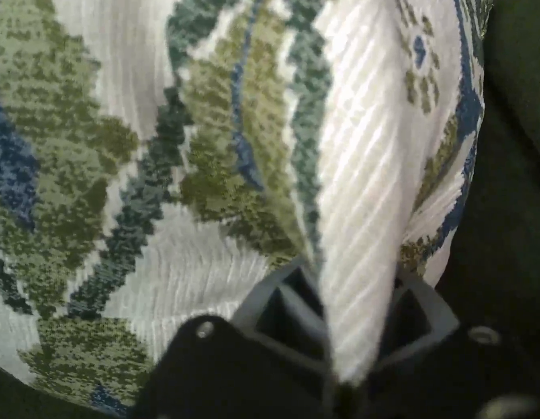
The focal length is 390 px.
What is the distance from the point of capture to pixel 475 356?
67 millimetres

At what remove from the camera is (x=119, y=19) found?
3.20 inches

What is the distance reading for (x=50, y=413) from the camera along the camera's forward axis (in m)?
0.250

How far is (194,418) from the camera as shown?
0.210 ft

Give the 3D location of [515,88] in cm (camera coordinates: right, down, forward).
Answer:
(19.0, -9.2, 26.6)

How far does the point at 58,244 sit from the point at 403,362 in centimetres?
9.3

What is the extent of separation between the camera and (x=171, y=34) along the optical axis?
78 millimetres

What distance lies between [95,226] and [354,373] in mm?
74

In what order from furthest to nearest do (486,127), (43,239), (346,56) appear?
(486,127) → (43,239) → (346,56)

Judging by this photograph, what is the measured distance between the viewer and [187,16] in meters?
0.075

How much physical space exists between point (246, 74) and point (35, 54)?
50 mm

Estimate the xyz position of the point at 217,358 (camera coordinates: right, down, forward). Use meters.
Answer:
(-0.010, 0.028, 0.077)

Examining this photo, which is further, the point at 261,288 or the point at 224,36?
the point at 261,288

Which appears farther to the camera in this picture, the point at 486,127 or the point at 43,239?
the point at 486,127

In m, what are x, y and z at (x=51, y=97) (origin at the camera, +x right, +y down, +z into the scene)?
(-0.051, -0.025, 0.090)

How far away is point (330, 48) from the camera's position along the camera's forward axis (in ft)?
0.219

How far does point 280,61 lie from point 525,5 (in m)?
0.328

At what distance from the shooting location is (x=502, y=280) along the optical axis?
0.227 meters

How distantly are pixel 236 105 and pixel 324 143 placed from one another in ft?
0.065

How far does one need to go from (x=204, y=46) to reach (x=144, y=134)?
28 millimetres

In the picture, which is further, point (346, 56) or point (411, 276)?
point (411, 276)

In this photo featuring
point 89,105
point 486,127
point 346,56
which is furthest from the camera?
point 486,127

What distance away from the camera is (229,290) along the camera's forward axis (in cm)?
11.9
